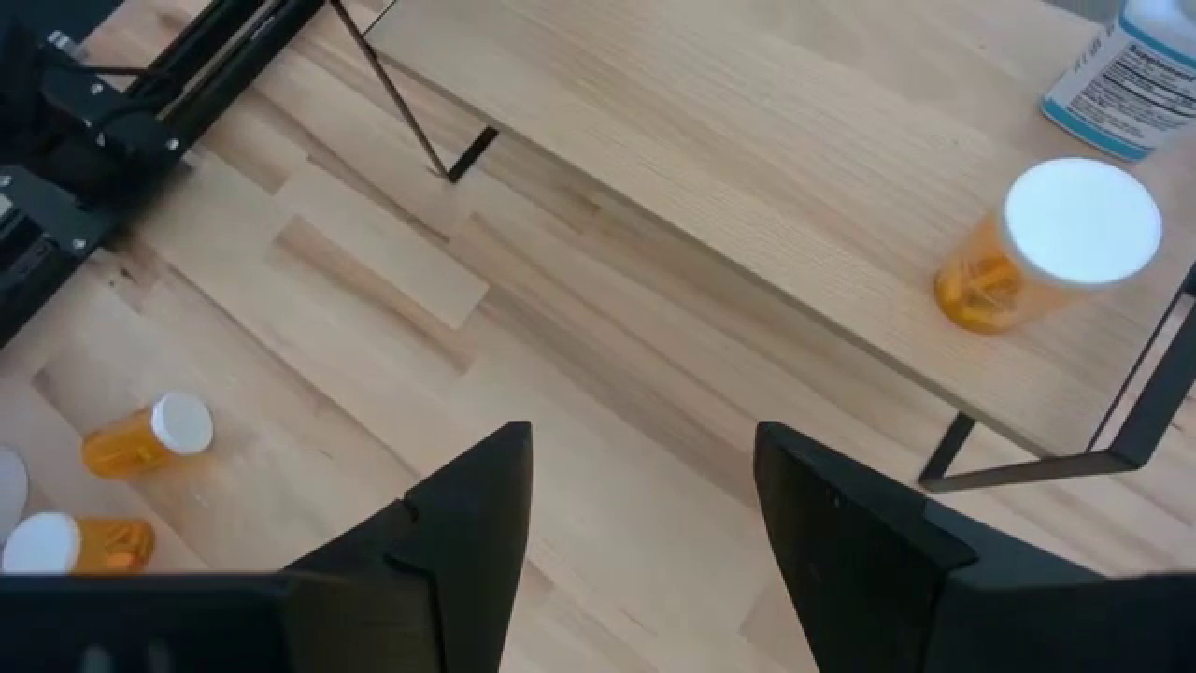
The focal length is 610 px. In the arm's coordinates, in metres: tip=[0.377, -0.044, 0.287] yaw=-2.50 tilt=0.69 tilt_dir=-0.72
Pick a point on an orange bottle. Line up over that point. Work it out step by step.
Orange bottle: pixel (1056, 243)
Going straight down, the gripper lands at: (686, 508)
Offset right in the image ~ 0.126 m
Offset up in the image ~ 0.073 m
Image right, in the arm's axes = (cos(yaw), sin(yaw)) = (cos(-2.50), sin(-2.50)) = (-0.801, -0.598)
Image up, in the arm's axes = (-sin(yaw), cos(yaw)) = (0.598, -0.801)
Move = offset right * image right + offset up * image up = 0.126 * (-0.801, -0.598) + 0.073 * (0.598, -0.801) = (-0.057, -0.134) m
New position = tip + move = (0.377, -0.044) + (-0.057, -0.134) = (0.320, -0.178) m
Length of the move = sqrt((-0.057)**2 + (-0.134)**2) = 0.146 m
Lined up already (within 0.02 m)? 0.146 >= 0.02, so no
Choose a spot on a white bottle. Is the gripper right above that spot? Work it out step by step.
White bottle: pixel (1140, 75)
Going straight down, the gripper lands at: (686, 508)
Offset right in the image ~ 0.186 m
Offset up in the image ~ 0.153 m
Image right, in the arm's axes = (cos(yaw), sin(yaw)) = (cos(-2.50), sin(-2.50)) = (-0.801, -0.598)
Image up, in the arm's axes = (-sin(yaw), cos(yaw)) = (0.598, -0.801)
Move = offset right * image right + offset up * image up = 0.186 * (-0.801, -0.598) + 0.153 * (0.598, -0.801) = (-0.057, -0.234) m
New position = tip + move = (0.377, -0.044) + (-0.057, -0.234) = (0.320, -0.278) m
Length of the move = sqrt((-0.057)**2 + (-0.234)**2) = 0.241 m
Lined up (within 0.02 m)? 0.241 >= 0.02, so no
